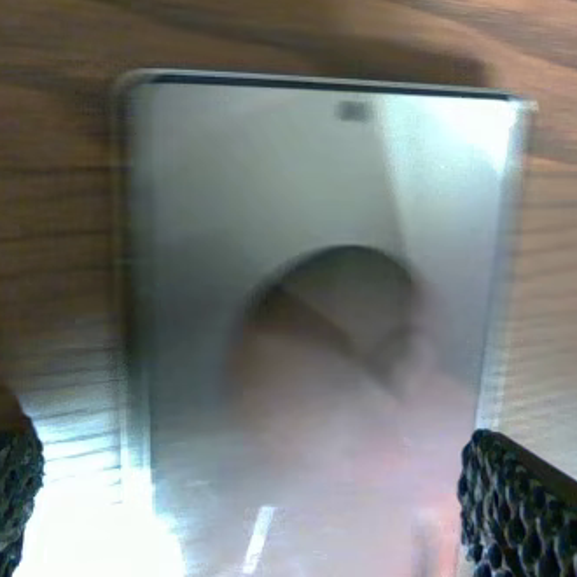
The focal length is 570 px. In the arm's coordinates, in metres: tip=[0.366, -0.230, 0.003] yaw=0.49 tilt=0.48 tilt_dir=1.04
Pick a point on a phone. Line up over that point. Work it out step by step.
Phone: pixel (322, 189)
Going straight down, the gripper lands at: (214, 427)
Gap right in the picture ≈ 0.020 m
Gap up in the picture ≈ 0.045 m
Picture right, in the arm's axes = (cos(yaw), sin(yaw)) = (cos(0.49), sin(0.49)) = (0.882, 0.471)
Picture up, in the arm's axes = (-sin(yaw), cos(yaw)) = (-0.471, 0.882)
Move = gap right · picture right + gap up · picture up = 0.020 · (0.882, 0.471) + 0.045 · (-0.471, 0.882) = (-0.004, 0.049) m
Target = tip + move = (0.366, -0.230) + (-0.004, 0.049) = (0.362, -0.181) m
Distance to move = √((-0.004)² + 0.049²) = 0.049 m
Lined up before moving (within 0.02 m)? 0.049 ≥ 0.02, so no
